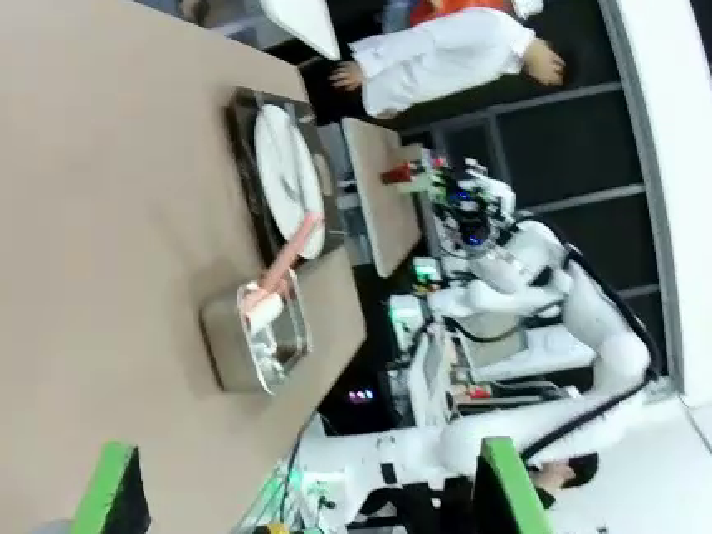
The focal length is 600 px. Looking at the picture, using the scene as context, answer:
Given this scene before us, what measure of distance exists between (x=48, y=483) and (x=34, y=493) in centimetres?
1.7

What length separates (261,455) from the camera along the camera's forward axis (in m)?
0.692

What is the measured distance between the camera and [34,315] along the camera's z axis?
1.297 feet

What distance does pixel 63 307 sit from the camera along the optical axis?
42.9 cm

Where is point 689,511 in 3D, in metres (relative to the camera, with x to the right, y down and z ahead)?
(2.012, 1.414, 3.006)

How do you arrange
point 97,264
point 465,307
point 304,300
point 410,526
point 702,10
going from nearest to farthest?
point 97,264, point 304,300, point 465,307, point 410,526, point 702,10

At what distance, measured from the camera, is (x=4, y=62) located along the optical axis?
1.317 ft

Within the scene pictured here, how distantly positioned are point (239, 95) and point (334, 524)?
831 millimetres

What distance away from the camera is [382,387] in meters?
2.913

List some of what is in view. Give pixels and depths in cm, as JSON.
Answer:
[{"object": "plate", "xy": [284, 178], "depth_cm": 95.1}]

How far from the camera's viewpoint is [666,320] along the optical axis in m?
4.502

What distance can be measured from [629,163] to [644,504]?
2.566 metres

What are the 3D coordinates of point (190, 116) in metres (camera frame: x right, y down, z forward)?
(-0.199, -0.184, 0.700)

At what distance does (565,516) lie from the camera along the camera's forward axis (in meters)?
3.385

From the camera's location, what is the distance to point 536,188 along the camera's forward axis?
464.1 centimetres

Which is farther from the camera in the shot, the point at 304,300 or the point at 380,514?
the point at 380,514

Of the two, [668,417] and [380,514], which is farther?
[668,417]

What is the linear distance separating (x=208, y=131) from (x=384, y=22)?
103.90 inches
